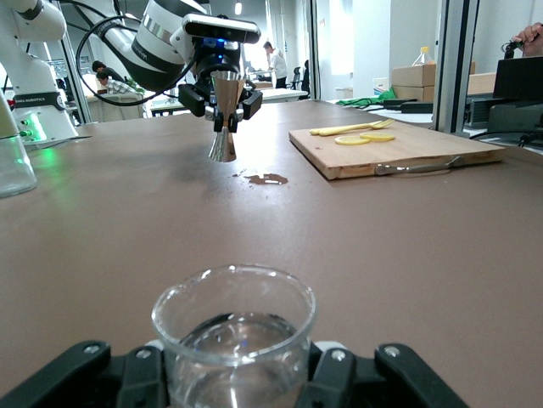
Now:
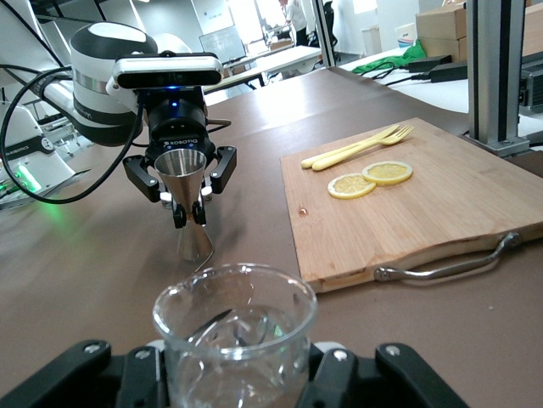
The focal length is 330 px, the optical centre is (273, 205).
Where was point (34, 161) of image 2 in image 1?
[46, 113]
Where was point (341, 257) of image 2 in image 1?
[352, 160]
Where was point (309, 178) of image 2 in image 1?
[317, 138]
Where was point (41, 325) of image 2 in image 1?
[103, 194]
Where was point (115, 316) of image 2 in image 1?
[174, 190]
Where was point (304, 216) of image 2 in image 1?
[319, 149]
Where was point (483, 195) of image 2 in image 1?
[442, 144]
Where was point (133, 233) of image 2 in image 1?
[165, 162]
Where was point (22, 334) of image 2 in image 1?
[87, 198]
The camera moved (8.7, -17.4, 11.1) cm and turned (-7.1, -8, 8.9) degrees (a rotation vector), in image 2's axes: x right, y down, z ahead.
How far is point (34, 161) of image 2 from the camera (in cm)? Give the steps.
In image 1: (46, 113)
Lens distortion: small
Corrected for the turn = (46, 113) rotated by (7.1, 8, -8.9) degrees = (88, 109)
Parallax in x = 88 - 34 = 54 px
Pixels from centre = 88 - 273 = -185 px
Depth = (focal length * move right - pixels from centre * move ahead) / parallax = (330 * 8.7 - (-185) * 11.1) / 54 = (2871 - (-2053.5)) / 54 = 4924.5 / 54 = 91.2 cm
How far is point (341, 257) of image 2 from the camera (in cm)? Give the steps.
In image 1: (352, 160)
Lens distortion: small
Corrected for the turn = (352, 160) rotated by (7.1, 8, -8.9) degrees = (394, 98)
Parallax in y = 98 - 257 = -159 px
Pixels from centre = 98 - 205 = -107 px
Depth = (focal length * move down - pixels from centre * move ahead) / parallax = (330 * (-17.4) - (-107) * 11.1) / (-159) = (-5742 - (-1187.7)) / (-159) = -4554.3 / (-159) = 28.6 cm
